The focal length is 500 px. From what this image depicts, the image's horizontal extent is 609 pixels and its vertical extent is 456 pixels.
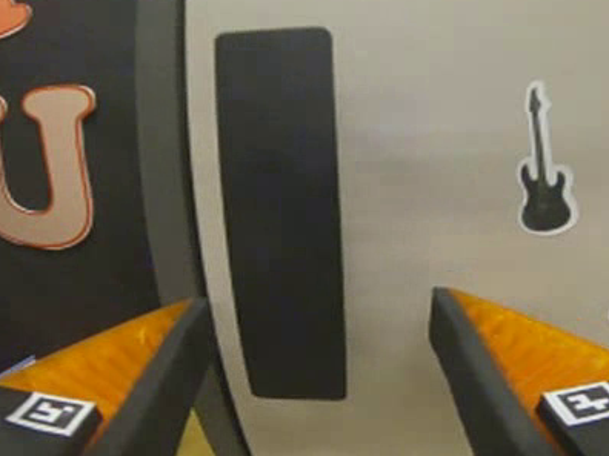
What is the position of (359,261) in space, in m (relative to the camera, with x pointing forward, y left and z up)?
(0.171, -0.018, -0.014)

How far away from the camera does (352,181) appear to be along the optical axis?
0.16 meters

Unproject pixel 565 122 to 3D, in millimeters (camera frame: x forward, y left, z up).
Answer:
(149, -87, 37)

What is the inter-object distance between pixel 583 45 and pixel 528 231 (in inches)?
2.99

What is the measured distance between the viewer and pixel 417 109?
15.5 centimetres

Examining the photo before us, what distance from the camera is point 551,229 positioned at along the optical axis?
160mm

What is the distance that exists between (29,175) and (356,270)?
67.2 cm

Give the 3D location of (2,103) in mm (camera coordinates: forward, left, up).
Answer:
(659, 472, 196)

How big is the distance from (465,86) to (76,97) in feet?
2.03

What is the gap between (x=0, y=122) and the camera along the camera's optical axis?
66.7cm

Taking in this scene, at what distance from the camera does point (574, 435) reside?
0.07 meters

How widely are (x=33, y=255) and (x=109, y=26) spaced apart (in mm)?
420

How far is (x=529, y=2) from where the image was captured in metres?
0.14

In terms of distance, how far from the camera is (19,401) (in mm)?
83

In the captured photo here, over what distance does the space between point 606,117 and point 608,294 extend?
75 mm

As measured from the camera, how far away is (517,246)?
16.3 cm

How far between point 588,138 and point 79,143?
646 mm

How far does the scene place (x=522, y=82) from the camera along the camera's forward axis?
0.485ft
